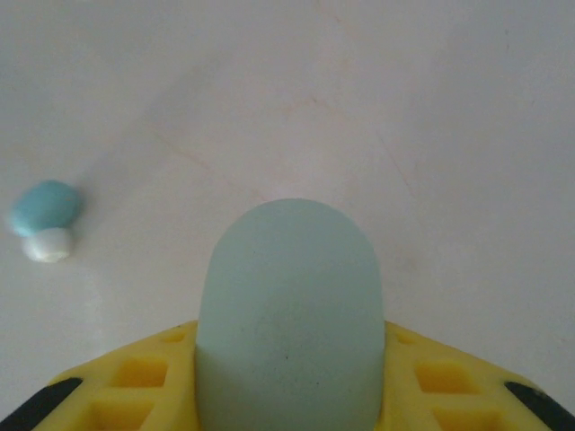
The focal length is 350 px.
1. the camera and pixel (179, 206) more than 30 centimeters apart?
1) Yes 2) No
2
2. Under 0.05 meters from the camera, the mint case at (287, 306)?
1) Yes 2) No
2
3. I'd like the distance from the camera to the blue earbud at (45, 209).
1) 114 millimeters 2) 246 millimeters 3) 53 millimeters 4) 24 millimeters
1
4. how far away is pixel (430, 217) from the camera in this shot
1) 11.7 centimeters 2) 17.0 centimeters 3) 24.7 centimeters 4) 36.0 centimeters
1
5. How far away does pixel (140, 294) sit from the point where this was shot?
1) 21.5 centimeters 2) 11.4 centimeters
2
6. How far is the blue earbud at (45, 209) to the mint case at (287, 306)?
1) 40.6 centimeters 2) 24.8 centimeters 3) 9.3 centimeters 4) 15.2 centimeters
3
